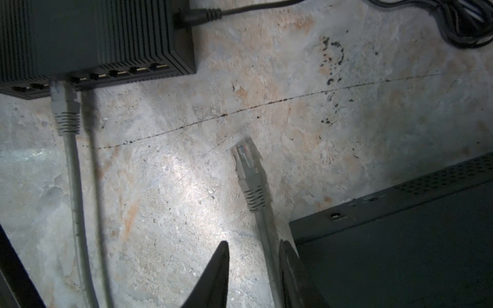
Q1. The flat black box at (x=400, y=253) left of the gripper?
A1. No

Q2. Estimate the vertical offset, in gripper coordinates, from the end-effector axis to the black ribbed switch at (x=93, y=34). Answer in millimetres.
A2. Up 99mm

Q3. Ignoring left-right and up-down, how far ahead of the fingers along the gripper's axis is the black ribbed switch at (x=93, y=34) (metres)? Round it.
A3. 0.06m

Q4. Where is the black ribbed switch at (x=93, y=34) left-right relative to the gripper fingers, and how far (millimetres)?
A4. Left 96mm

